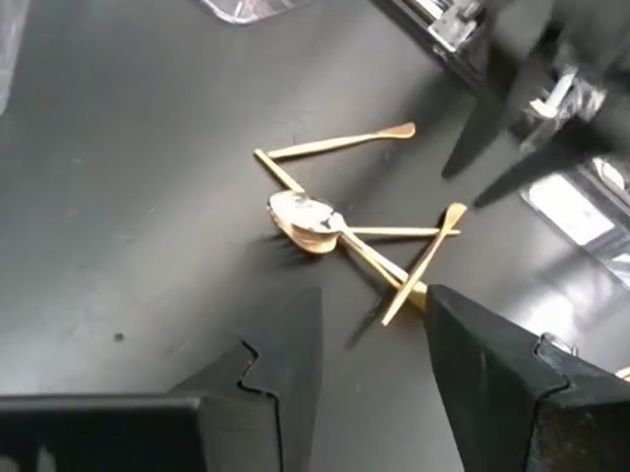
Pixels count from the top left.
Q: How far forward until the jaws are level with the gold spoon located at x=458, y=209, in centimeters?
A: about 33.2 cm
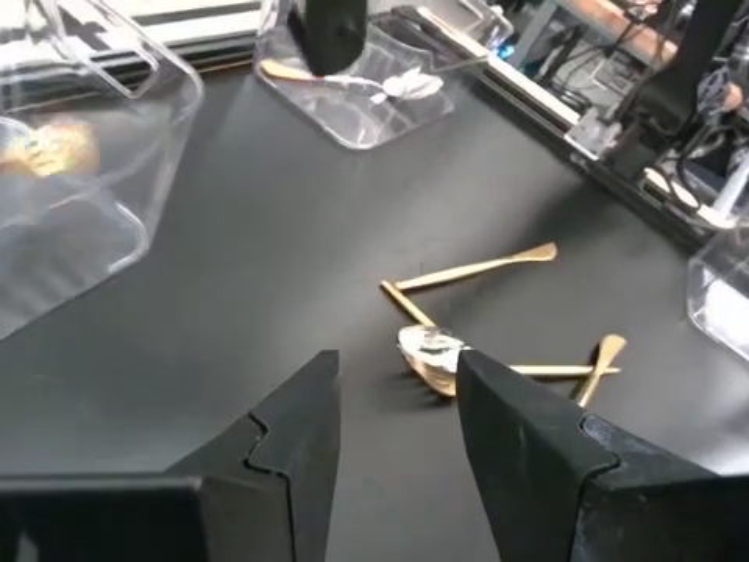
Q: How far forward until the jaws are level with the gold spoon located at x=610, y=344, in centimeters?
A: about 28.5 cm
